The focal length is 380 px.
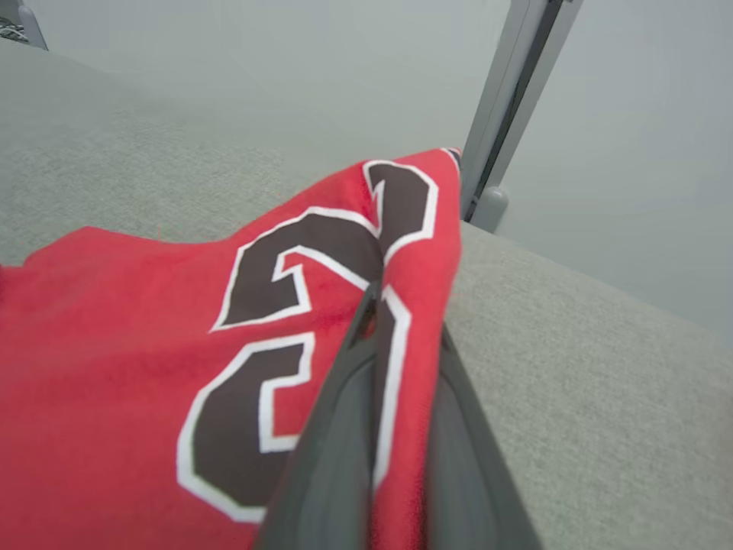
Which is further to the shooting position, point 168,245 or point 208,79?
point 208,79

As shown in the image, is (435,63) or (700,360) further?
(435,63)

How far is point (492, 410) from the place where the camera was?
0.525ft

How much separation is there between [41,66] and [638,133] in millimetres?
597

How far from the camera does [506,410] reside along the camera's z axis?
0.529 ft

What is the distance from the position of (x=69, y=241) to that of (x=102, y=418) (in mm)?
96

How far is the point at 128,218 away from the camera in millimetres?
210

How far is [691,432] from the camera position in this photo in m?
0.167

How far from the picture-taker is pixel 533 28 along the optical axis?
385 millimetres

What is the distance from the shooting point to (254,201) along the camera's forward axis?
238 mm

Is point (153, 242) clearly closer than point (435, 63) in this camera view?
Yes

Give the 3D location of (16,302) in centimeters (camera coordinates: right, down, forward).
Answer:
(-13.6, 1.1, 15.3)

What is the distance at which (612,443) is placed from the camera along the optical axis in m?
0.157

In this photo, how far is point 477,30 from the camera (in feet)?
1.327

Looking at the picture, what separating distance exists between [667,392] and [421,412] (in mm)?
192

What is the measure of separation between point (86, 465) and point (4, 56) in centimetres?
41.7

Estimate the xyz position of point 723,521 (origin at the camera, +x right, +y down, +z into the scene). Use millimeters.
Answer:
(150, 105, 138)

